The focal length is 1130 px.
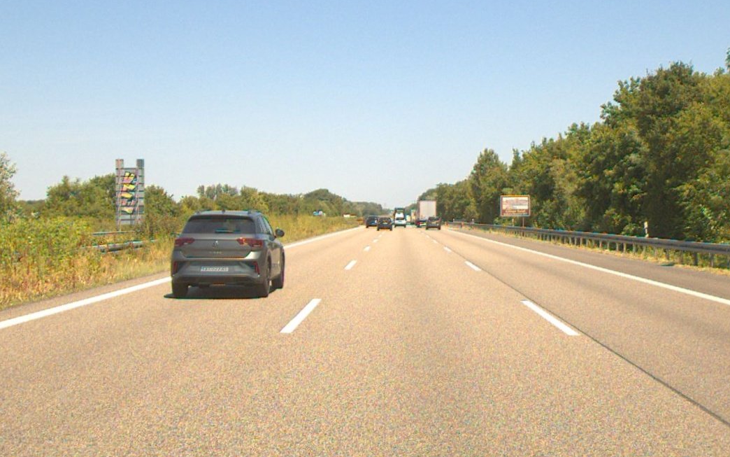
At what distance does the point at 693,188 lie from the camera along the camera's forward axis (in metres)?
51.4

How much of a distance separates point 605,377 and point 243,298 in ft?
31.0

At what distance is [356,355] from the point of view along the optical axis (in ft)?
40.5

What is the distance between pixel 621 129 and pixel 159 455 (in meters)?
62.6

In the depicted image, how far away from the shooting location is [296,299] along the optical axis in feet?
66.6

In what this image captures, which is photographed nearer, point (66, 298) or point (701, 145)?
point (66, 298)

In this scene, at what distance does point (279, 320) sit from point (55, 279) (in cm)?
897

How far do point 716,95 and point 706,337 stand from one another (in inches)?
1603

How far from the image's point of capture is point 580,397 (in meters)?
9.46

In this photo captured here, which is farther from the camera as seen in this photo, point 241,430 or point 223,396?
point 223,396

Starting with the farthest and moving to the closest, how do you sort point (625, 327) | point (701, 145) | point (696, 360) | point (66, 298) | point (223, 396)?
point (701, 145) > point (66, 298) > point (625, 327) > point (696, 360) > point (223, 396)

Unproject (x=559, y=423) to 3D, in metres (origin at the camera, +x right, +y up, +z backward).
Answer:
(1.45, -1.39, -8.37)

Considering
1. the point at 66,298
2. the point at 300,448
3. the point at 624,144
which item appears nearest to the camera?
the point at 300,448

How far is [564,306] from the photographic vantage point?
62.1 feet

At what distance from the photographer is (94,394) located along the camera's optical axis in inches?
384

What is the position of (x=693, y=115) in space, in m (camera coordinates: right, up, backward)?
(15.41, 5.05, -52.09)

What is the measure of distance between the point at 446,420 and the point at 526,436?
0.74 meters

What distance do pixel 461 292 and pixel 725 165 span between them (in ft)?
97.5

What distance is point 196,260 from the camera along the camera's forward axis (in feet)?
60.8

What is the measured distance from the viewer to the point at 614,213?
64.4 m

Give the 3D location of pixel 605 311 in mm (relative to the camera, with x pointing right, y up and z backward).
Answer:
(3892, -1275, -18146)

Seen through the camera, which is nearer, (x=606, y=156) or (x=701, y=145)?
(x=701, y=145)

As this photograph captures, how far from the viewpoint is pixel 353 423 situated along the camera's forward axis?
326 inches
